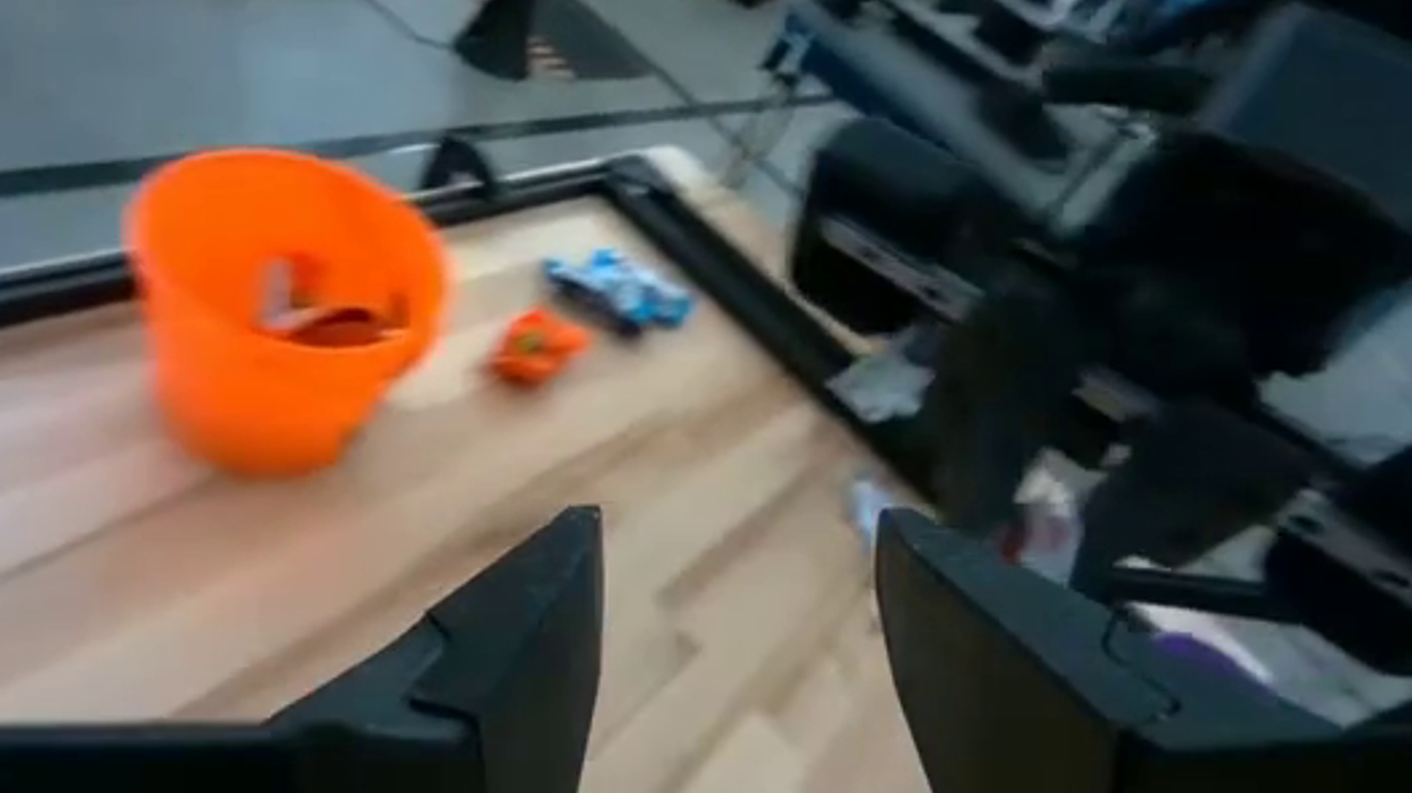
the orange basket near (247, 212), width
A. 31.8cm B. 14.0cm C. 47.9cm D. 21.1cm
B.
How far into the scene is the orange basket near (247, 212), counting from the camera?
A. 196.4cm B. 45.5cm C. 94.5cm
B.
